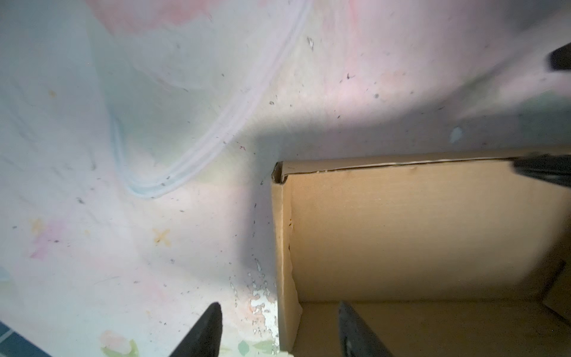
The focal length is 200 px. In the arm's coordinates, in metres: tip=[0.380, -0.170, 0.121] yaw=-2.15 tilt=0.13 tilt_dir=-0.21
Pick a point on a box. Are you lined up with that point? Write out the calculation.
Box: pixel (433, 238)
Spot straight below the gripper: (280, 210)
Offset right in the picture ≈ 0.149 m
Offset up in the picture ≈ -0.023 m
Picture right, in the arm's axes = (cos(yaw), sin(yaw)) = (cos(-2.15), sin(-2.15)) = (-0.547, -0.837)
Picture up, in the arm's axes = (-sin(yaw), cos(yaw)) = (0.837, -0.547)
Move = offset right × picture right + offset up × picture up = 0.149 × (-0.547, -0.837) + (-0.023) × (0.837, -0.547) = (-0.101, -0.112) m
New position = tip + move = (0.380, -0.170) + (-0.101, -0.112) = (0.279, -0.282) m
Distance to move = √((-0.101)² + (-0.112)²) = 0.151 m
Lined up (within 0.02 m)? 0.151 ≥ 0.02, so no
